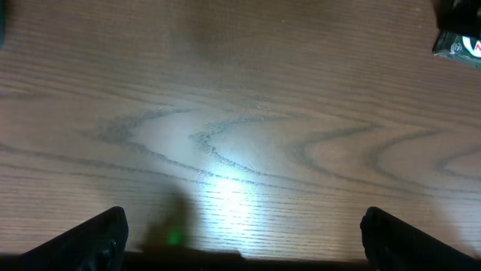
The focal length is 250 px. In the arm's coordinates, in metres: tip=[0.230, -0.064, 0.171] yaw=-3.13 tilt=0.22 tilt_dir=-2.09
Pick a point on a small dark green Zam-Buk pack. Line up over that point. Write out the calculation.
Small dark green Zam-Buk pack: pixel (458, 42)
Spot straight below the gripper: (222, 123)
Gap right in the image ≈ 0.246 m
Gap up in the image ≈ 0.089 m
Image right, in the arm's axes = (cos(yaw), sin(yaw)) = (cos(-3.13), sin(-3.13)) = (-1.000, -0.012)
Image up, in the arm's axes = (-sin(yaw), cos(yaw)) = (0.012, -1.000)
Move = gap right × image right + gap up × image up = 0.246 × (-1.000, -0.012) + 0.089 × (0.012, -1.000) = (-0.245, -0.092) m
New position = tip + move = (0.230, -0.064) + (-0.245, -0.092) = (-0.015, -0.156) m
Length of the move = √((-0.245)² + (-0.092)²) = 0.262 m
Lined up to begin with (within 0.02 m)? 0.262 ≥ 0.02, so no
